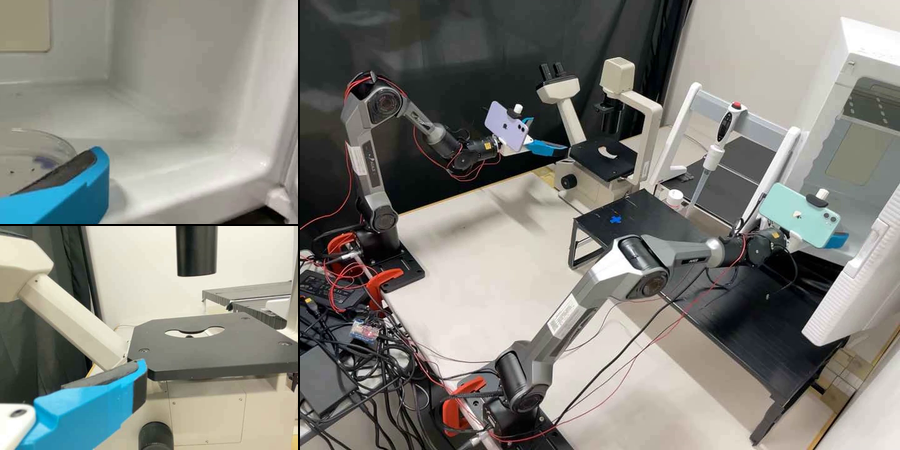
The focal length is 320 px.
Question: Let me check the distance from pixel x=204, y=125 to pixel x=208, y=125. (in centimetres) Tell me briefly.
Answer: 0.4 cm

Question: What's the distance to pixel x=198, y=12 from the camera position in centimetres? Tell me briefly.
Answer: 28.5 cm.

Question: Looking at this photo, what's the depth of pixel x=24, y=87 in centimetres? Tell me briefly.
Answer: I'd say 36.8 cm.

Question: Would pixel x=275, y=26 be more than 40 cm from the camera in this shot?
Answer: no

